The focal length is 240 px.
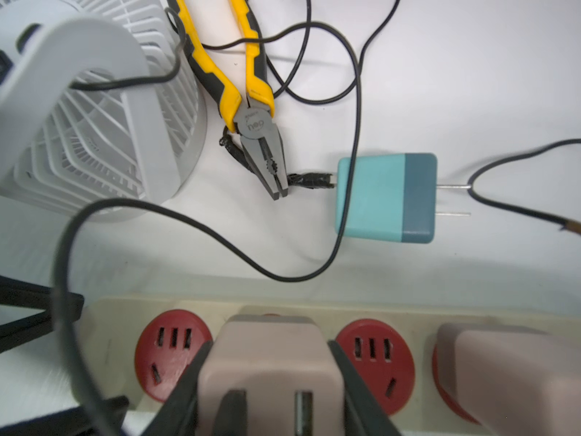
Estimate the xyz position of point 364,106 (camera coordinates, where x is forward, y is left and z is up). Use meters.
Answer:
(0.175, -0.051, 0.073)

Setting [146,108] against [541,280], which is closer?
[146,108]

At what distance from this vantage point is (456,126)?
0.574ft

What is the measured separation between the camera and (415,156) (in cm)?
12.5

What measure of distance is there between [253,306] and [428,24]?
22.6 cm

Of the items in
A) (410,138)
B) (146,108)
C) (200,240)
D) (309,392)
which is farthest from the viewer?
(410,138)

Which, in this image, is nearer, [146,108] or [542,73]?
[146,108]

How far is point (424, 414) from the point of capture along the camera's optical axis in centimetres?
11.3

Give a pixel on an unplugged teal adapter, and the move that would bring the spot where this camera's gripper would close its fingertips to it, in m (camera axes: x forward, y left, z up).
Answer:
(384, 198), offset (0.031, -0.054, 0.059)

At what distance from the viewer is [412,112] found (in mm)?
176

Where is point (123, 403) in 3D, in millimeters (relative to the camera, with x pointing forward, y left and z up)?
(100, 72, -75)

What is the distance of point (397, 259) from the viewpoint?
0.507 feet

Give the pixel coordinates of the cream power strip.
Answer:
(303, 305)

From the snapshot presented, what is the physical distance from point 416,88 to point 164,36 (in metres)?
0.164

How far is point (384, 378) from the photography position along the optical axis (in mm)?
114

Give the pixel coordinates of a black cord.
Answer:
[61, 264]

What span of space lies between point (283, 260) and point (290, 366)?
3.27 inches

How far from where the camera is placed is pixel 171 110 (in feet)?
0.394

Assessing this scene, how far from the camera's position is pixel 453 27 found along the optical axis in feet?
0.631

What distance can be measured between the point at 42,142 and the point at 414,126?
206 mm
